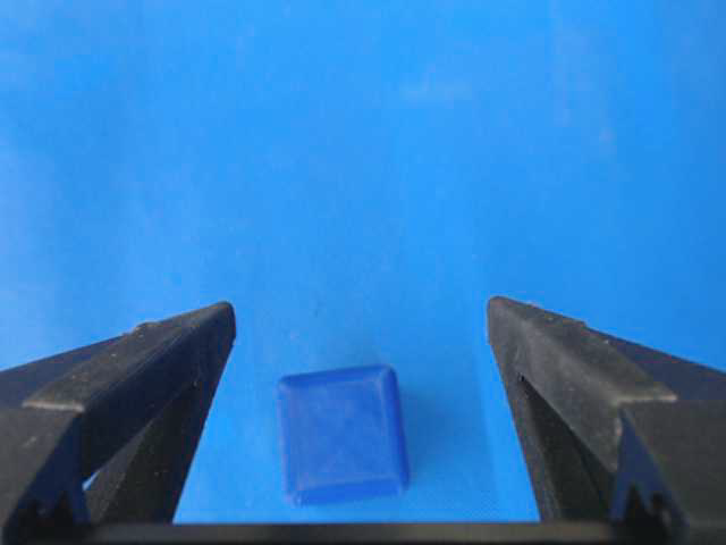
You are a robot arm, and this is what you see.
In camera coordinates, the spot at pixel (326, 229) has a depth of 279 mm.
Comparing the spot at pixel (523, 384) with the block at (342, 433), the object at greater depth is the block at (342, 433).
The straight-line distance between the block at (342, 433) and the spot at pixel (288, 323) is 61 mm.
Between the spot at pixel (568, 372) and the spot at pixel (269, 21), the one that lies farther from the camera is the spot at pixel (269, 21).
